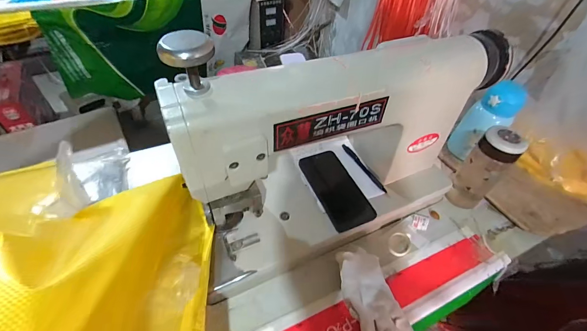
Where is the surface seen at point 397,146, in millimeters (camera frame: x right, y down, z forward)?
(174, -31, 480)

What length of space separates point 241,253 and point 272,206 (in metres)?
0.10

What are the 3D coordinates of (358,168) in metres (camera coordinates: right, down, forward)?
(0.127, 0.006, 0.563)

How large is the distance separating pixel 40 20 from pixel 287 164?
4.531ft

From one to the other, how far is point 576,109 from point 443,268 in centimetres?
50.2

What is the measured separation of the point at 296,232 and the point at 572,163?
64.1cm

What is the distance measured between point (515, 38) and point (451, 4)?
20.2cm

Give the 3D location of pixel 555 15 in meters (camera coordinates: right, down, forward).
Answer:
(0.641, -0.366, 0.703)

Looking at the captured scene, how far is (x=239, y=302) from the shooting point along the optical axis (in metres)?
0.45

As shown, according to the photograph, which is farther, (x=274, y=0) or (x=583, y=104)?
(x=274, y=0)

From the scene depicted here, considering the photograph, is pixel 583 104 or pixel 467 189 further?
pixel 583 104

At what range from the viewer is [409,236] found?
1.729 feet

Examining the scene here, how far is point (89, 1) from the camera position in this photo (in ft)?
4.01

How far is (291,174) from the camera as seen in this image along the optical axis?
55.4cm

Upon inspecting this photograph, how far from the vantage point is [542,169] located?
1.940ft

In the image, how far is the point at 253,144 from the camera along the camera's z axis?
323 millimetres

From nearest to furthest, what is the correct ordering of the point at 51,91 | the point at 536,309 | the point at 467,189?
the point at 467,189 → the point at 536,309 → the point at 51,91

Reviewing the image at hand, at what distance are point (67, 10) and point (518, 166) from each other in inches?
67.05

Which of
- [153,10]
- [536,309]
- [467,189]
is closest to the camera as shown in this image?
[467,189]

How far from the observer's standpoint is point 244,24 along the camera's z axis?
1616 mm

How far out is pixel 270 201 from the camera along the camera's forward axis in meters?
0.51

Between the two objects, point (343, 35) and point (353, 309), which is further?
point (343, 35)

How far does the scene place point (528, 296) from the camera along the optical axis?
1052 mm
